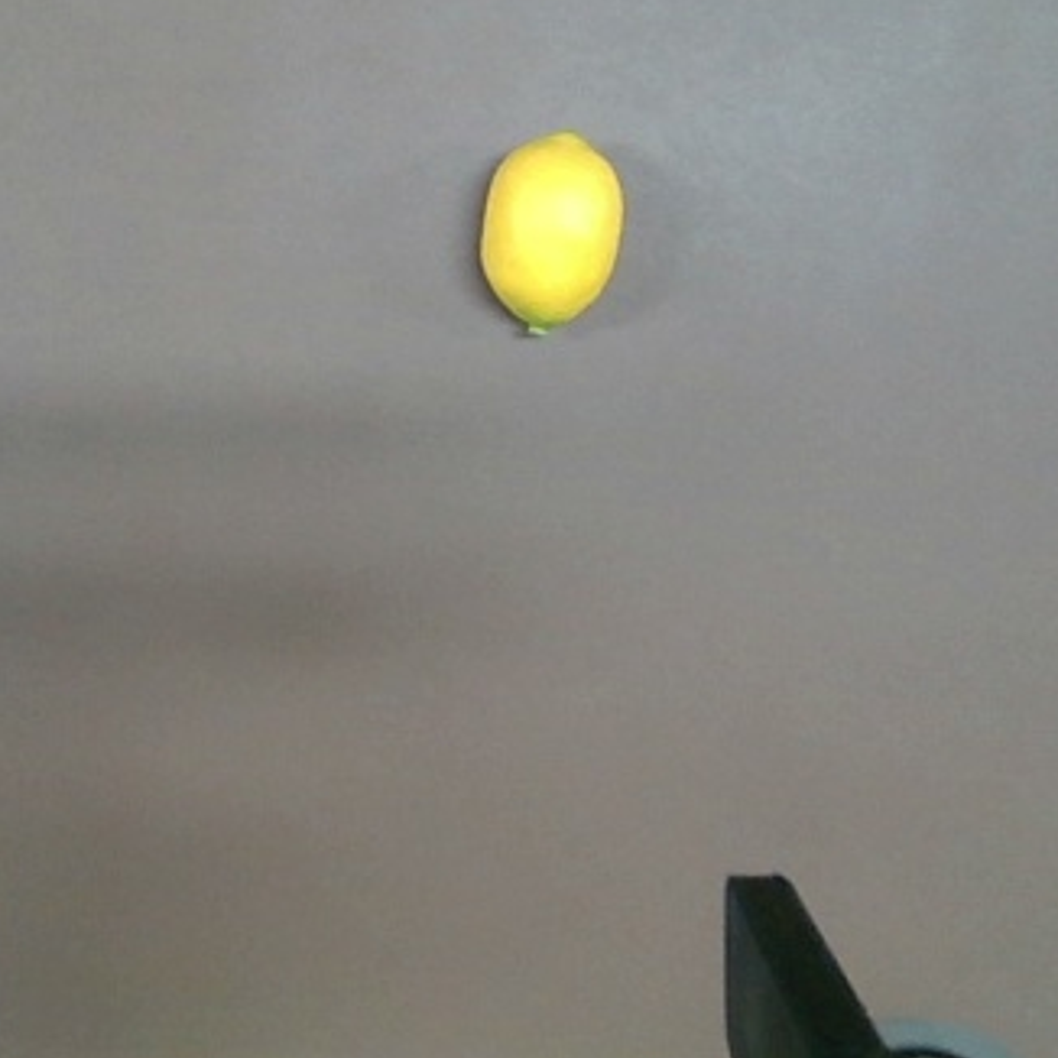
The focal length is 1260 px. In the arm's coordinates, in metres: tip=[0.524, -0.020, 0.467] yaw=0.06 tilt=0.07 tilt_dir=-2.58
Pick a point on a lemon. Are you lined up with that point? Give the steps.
Lemon: at (553, 206)
Spot straight below the gripper: (470, 418)
Gap right in the image ≈ 0.040 m
Gap up in the image ≈ 0.102 m
Image right, in the arm's axes = (cos(yaw), sin(yaw)) = (cos(0.06), sin(0.06)) = (0.998, 0.060)
Image up, in the arm's axes = (-sin(yaw), cos(yaw)) = (-0.060, 0.998)
Move = gap right × image right + gap up × image up = 0.040 × (0.998, 0.060) + 0.102 × (-0.060, 0.998) = (0.034, 0.104) m
New position = tip + move = (0.524, -0.020) + (0.034, 0.104) = (0.558, 0.084) m
Length of the move = √(0.034² + 0.104²) = 0.109 m
Lined up (within 0.02 m)? 0.109 ≥ 0.02, so no
